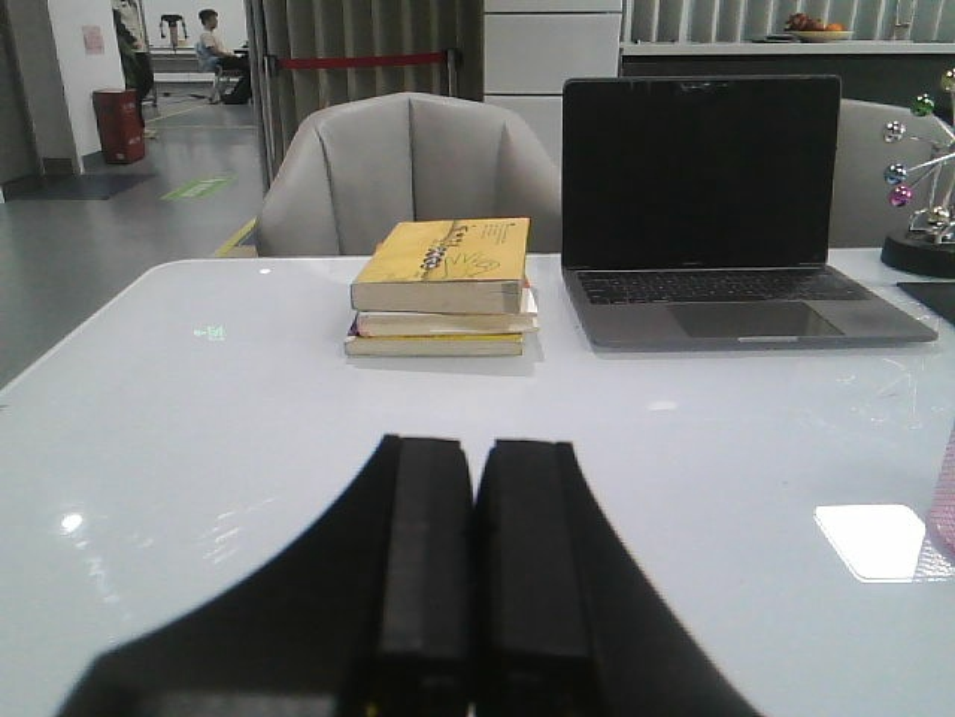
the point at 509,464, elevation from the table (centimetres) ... 20
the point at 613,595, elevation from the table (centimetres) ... 20
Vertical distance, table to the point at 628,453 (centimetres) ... 0
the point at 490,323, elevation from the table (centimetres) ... 3
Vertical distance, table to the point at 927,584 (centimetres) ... 0
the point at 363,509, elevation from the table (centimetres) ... 20
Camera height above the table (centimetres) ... 26
